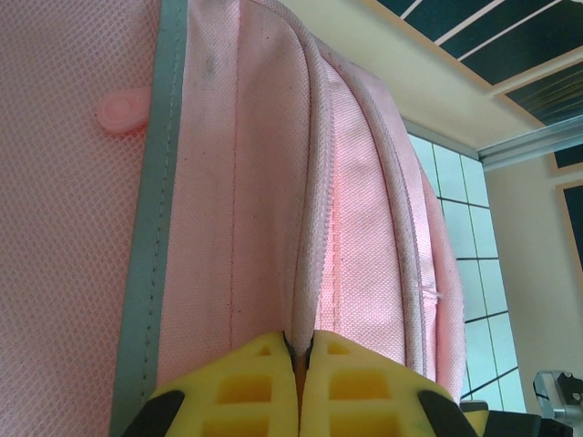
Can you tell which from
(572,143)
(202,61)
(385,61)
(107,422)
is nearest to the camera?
(107,422)

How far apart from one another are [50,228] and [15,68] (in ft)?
0.14

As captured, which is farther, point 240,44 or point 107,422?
point 240,44

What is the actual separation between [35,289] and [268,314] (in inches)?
2.16

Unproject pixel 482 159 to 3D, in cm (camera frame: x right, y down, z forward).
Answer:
(42.3, -13.4, 78.7)

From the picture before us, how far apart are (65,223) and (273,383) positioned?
6.1 centimetres

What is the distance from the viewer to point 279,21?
0.11m

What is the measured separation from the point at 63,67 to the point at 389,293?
0.375 feet

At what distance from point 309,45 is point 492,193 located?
2.632 ft

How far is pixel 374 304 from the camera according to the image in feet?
0.38

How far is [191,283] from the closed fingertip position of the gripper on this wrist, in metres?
0.03

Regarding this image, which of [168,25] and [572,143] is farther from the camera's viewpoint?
[572,143]

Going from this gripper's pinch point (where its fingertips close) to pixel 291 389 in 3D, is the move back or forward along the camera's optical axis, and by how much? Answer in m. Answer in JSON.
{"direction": "back", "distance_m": 0.030}

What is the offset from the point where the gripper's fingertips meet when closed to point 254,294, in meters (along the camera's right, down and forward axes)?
(-0.011, -0.014, 0.003)

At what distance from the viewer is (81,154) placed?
9.0 cm

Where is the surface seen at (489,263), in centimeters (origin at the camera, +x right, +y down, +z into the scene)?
(37.4, 8.0, 66.9)

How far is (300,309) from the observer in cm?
8.2

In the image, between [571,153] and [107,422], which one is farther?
[571,153]

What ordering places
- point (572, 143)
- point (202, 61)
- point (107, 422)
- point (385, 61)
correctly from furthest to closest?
point (572, 143)
point (385, 61)
point (202, 61)
point (107, 422)

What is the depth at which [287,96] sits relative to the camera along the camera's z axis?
0.338 ft

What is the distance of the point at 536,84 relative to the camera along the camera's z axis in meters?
0.53

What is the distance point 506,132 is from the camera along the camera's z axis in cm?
69.2

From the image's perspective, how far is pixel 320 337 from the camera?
0.283ft

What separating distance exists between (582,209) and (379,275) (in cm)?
75.5

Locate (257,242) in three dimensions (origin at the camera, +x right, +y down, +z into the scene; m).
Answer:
(-0.009, 0.006, 0.102)

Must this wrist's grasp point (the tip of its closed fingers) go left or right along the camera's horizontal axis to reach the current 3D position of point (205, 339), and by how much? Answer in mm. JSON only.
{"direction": "left", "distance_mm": 23}

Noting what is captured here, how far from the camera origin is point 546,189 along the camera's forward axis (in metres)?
0.71
